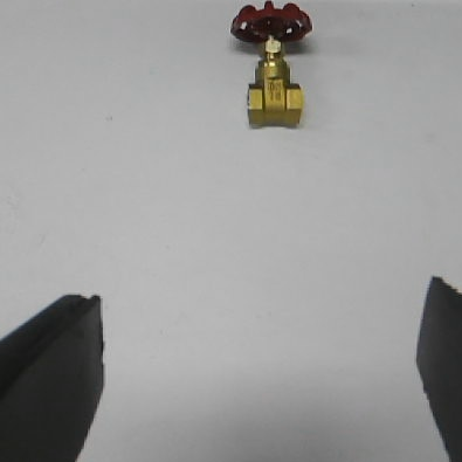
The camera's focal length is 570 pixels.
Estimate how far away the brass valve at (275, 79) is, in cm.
36.2
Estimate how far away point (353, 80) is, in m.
0.398
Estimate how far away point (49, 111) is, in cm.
37.5
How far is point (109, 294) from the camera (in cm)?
33.7
